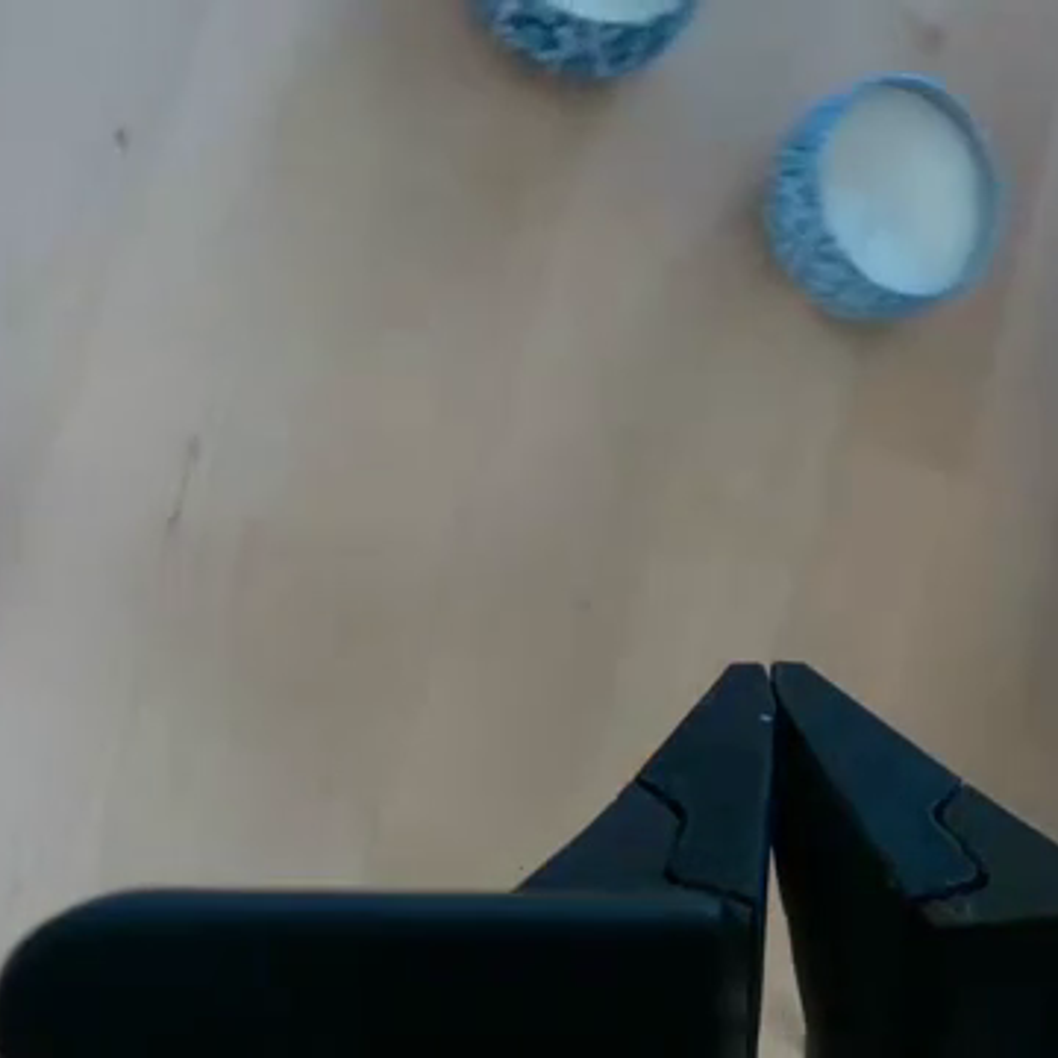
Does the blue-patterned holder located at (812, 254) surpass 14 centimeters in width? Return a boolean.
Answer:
false
